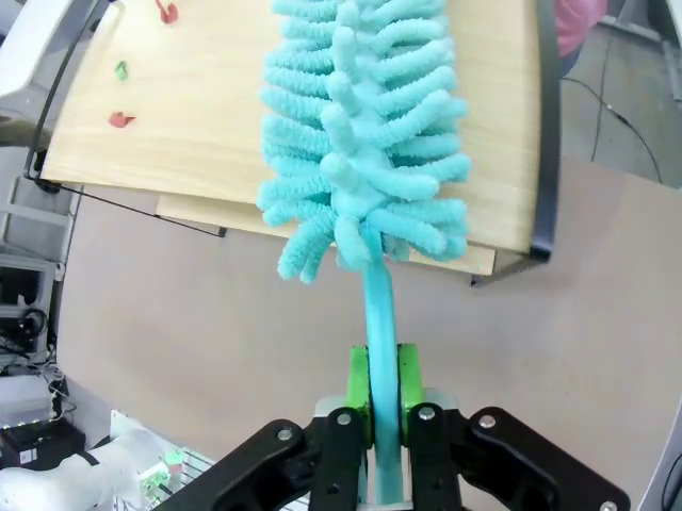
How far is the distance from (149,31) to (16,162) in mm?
3017

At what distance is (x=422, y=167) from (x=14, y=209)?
213.5cm

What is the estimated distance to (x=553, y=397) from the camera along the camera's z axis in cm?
44.4

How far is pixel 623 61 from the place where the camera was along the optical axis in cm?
111.5

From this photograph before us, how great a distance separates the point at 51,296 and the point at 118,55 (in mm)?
2136

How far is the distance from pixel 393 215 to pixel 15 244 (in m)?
3.00

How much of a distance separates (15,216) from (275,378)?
9.087 feet

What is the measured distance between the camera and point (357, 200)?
4.70 inches

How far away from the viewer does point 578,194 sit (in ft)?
1.50

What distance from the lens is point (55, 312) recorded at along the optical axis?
1.79 meters

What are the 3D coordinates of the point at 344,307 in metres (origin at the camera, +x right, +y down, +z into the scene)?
(0.016, 0.057, 0.532)

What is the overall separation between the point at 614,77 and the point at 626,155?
355 mm

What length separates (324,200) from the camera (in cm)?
12.9

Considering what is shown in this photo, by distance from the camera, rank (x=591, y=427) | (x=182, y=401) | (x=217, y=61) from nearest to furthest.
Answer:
1. (x=217, y=61)
2. (x=591, y=427)
3. (x=182, y=401)

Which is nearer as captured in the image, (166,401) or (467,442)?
(467,442)

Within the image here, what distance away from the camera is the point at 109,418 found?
167.8cm

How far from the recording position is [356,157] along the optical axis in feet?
0.39

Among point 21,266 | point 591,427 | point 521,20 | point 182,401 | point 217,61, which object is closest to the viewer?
point 521,20

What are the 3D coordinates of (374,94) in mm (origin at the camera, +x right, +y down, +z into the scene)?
(14, -57, 120)

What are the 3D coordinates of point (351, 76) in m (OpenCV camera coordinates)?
(0.006, -0.062, 0.117)

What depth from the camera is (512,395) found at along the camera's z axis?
1.510ft

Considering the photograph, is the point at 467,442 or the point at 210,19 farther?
the point at 210,19

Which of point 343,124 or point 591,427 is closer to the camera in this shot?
point 343,124
